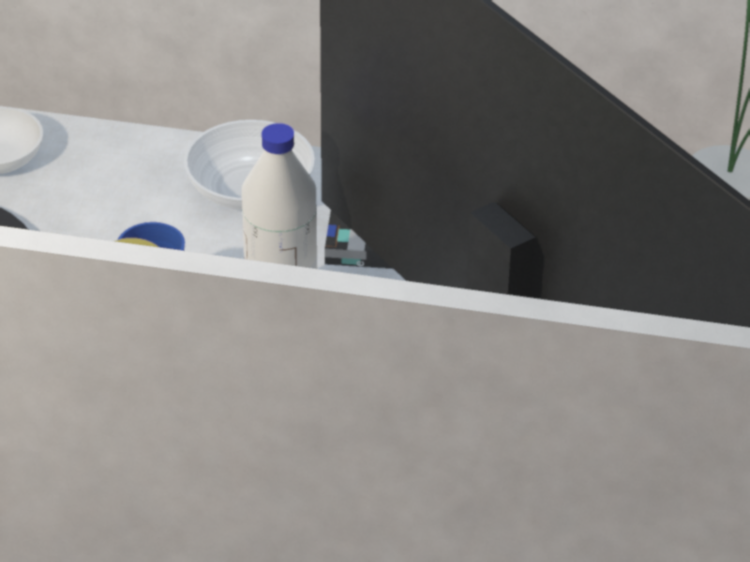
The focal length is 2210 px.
(1) i need the depth for the surface at 400,173
(A) 290 centimeters
(B) 194 centimeters
Solution: B
(2) farther from camera: the surface at 38,514 or the surface at 379,241?
(A) the surface at 38,514
(B) the surface at 379,241
Solution: B
(3) Report the point-to-point distance between the surface at 277,233 and the surface at 38,514.
(A) 42 centimeters
(B) 73 centimeters
Solution: A
(4) Compute the depth of the surface at 277,233 in camera coordinates.
(A) 95 centimeters
(B) 203 centimeters
(C) 436 centimeters
Solution: B
(5) In three-dimensional space, how far apart are the surface at 379,241 and the surface at 400,173?
(A) 10 centimeters
(B) 17 centimeters
Solution: A
